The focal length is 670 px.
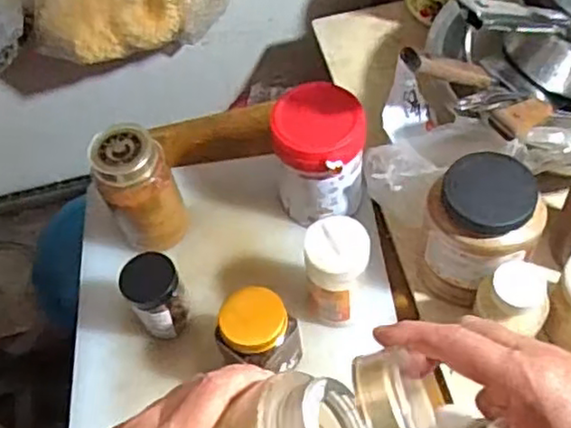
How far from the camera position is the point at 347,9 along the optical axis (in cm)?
103.9

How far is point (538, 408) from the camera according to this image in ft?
0.99

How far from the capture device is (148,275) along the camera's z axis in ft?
2.22

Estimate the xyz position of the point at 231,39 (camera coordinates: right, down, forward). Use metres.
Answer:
(-0.088, -0.287, 1.097)

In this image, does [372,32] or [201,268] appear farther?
[372,32]

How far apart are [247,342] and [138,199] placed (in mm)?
206

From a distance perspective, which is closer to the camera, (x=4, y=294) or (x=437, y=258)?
(x=437, y=258)

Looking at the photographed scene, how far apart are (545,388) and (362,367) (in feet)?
0.29

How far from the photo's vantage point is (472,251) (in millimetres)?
623

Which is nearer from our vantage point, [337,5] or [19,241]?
[337,5]

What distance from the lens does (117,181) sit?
70.3cm

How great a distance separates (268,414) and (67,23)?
683mm

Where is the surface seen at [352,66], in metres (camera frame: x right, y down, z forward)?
(0.094, -0.206, 0.930)

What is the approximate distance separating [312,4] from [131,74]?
1.041 ft

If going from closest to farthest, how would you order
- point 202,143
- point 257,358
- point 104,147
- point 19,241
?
point 257,358, point 104,147, point 202,143, point 19,241

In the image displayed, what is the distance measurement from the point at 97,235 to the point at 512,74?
52.4 centimetres

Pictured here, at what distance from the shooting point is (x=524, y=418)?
30.5 cm

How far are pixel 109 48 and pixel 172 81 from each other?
0.21 meters

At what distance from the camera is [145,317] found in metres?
0.69

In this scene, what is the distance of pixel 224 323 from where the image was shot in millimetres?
623

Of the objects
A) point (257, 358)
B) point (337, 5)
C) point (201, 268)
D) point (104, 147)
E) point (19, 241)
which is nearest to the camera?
point (257, 358)

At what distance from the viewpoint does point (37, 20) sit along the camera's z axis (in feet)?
2.85

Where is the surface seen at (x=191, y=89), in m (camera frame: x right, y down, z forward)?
(-0.161, -0.211, 1.140)
